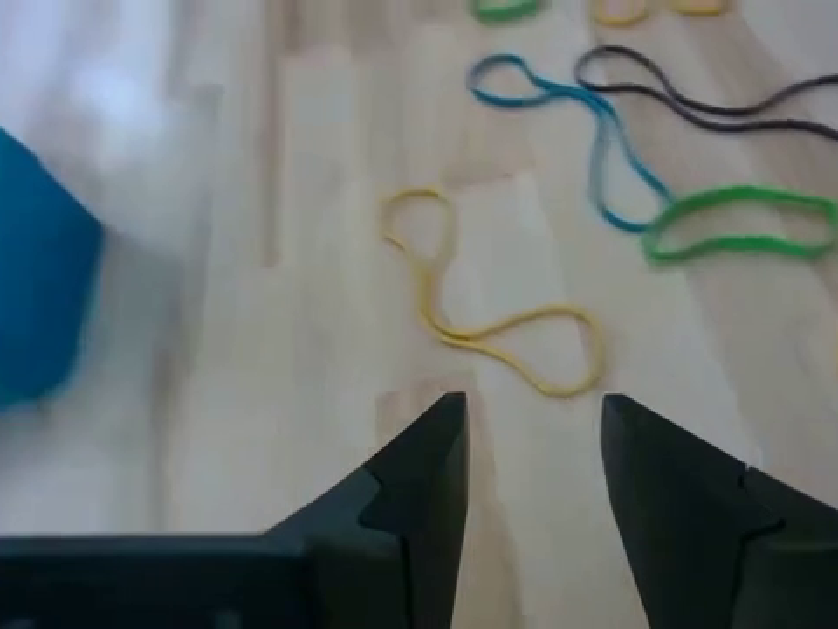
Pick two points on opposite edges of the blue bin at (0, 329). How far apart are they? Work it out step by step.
Real span ≈ 12.5 cm
Edges: (12, 138), (12, 402)
Apparent span = 402 - 138 = 264 px
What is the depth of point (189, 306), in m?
0.277
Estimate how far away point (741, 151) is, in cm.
24.0
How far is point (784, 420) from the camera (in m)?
0.191
